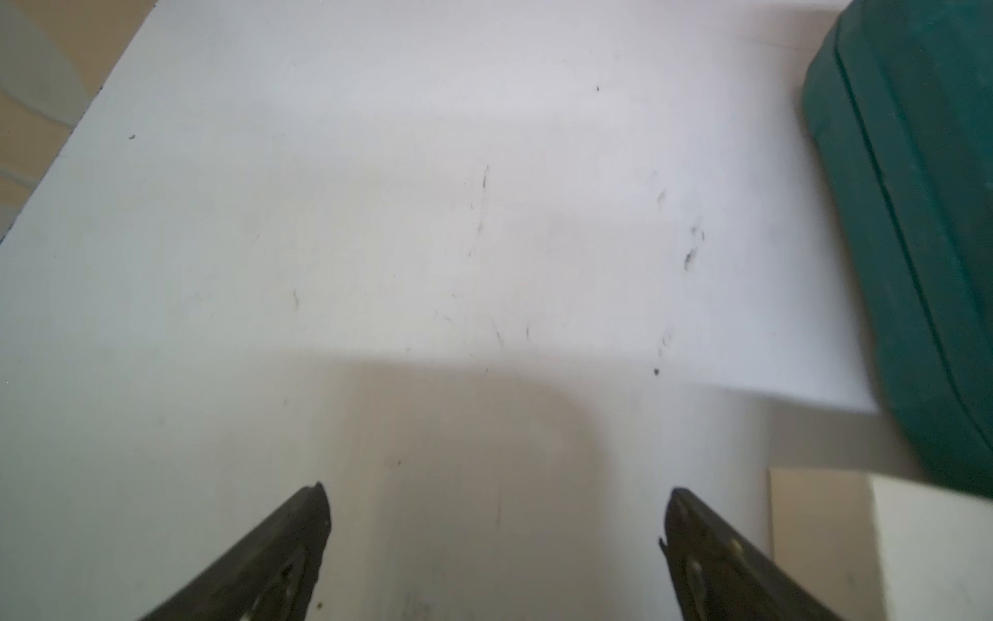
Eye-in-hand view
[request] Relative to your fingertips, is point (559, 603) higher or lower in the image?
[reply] Lower.
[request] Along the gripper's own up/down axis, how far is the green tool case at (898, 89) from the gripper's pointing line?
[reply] 9.7 centimeters up.
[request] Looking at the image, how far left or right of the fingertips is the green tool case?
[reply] 14.3 centimeters to the right.
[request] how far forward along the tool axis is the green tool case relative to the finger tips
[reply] 8.0 centimeters.
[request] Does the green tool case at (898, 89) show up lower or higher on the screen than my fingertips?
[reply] Higher.
